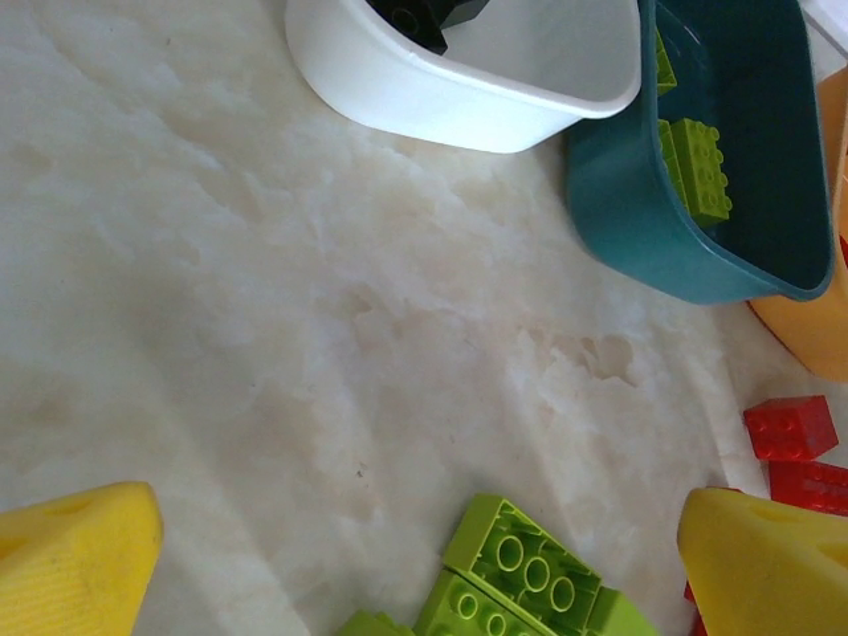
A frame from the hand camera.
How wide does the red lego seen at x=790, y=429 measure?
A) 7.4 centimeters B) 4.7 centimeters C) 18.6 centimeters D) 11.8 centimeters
B
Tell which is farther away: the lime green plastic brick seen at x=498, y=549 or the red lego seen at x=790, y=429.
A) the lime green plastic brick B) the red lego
B
